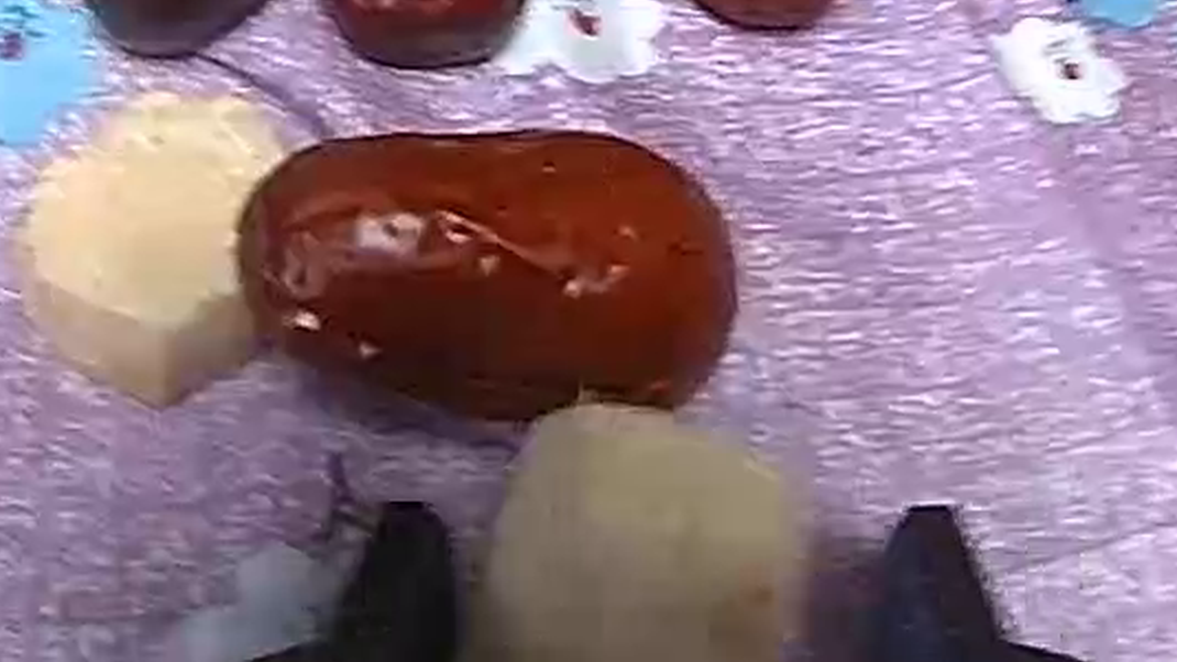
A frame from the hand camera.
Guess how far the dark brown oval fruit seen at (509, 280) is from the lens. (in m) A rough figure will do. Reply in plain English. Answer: Measured from the camera, the dark brown oval fruit seen at (509, 280) is 0.12 m away.
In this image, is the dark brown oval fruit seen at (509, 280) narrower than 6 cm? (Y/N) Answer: Y
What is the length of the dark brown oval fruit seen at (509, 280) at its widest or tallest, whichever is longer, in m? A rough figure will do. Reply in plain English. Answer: Lengthwise, the dark brown oval fruit seen at (509, 280) comes in at around 0.05 m.
